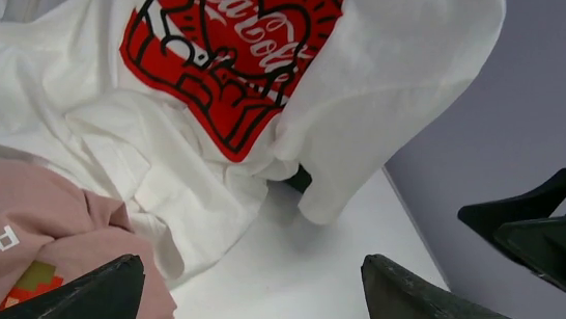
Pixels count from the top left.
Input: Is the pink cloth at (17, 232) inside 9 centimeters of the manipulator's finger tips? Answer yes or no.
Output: no
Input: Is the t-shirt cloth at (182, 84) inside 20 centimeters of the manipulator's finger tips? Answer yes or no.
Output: no
